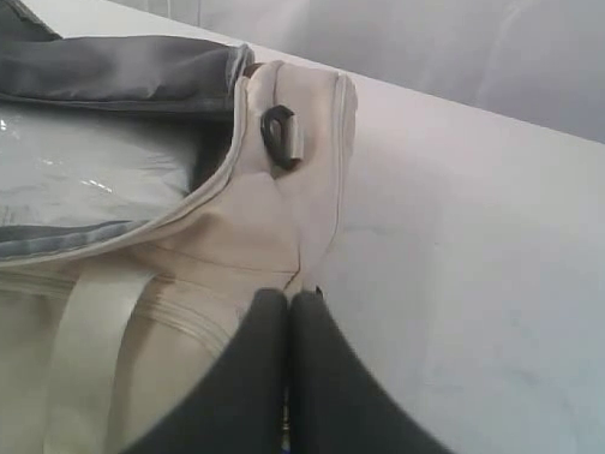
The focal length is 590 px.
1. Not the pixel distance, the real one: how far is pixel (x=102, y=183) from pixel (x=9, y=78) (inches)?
It comes to 4.7 in.
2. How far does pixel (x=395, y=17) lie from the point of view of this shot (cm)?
Estimated at 73.4 cm.
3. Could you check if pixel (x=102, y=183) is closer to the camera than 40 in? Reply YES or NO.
YES
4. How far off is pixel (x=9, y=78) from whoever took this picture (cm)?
It's 46.4 cm away.
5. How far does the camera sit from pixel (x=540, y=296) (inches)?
The depth is 20.5 in.
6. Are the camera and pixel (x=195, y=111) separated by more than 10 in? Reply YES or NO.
YES
